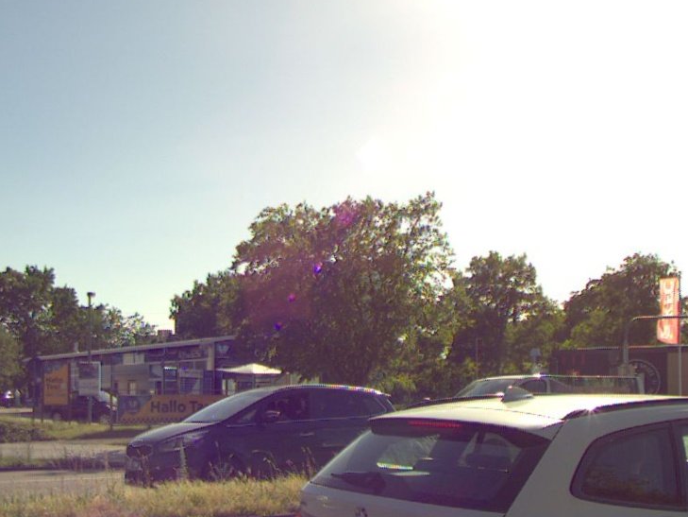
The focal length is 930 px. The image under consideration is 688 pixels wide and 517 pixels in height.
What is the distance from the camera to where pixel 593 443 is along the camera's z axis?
12.6 feet

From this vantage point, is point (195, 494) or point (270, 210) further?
point (270, 210)

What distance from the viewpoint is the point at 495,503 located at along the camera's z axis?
338 centimetres

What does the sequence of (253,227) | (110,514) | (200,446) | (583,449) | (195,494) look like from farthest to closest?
(253,227)
(200,446)
(195,494)
(110,514)
(583,449)

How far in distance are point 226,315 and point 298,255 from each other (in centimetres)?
331

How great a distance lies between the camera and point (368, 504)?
146 inches

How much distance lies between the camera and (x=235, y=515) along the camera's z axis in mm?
9619

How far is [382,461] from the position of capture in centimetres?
395

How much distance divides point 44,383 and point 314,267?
11.2 meters

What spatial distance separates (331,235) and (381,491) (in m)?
29.5

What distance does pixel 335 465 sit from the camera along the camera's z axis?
3.93 m

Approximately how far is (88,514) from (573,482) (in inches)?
253

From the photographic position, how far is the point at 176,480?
10115 mm

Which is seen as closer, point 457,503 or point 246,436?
point 457,503

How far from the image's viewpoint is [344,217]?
32725mm

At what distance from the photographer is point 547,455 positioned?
3.63m

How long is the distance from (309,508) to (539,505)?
3.48 feet

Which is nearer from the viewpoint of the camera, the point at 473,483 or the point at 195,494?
the point at 473,483

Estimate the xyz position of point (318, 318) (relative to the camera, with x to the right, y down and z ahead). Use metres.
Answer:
(-0.85, 1.84, 30.49)

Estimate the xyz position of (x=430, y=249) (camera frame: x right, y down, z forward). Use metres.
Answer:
(3.03, -0.29, 34.38)

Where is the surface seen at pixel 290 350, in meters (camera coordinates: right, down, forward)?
(-1.90, 3.02, 32.26)

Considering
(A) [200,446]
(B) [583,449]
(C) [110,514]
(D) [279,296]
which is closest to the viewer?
(B) [583,449]

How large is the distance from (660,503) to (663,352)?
3123 inches
